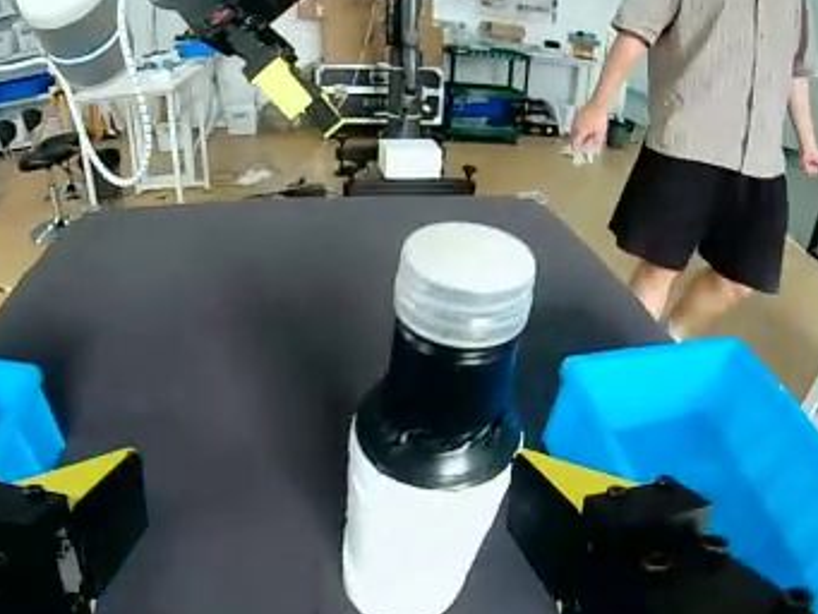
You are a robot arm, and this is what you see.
Query: How wide does the hand have to open to take the cap at pixel (x=464, y=284) (cm)?
Result: 3.8
Query: Estimate how far from the lens the cap at pixel (x=464, y=284) is. In cm, please.
Result: 12.8
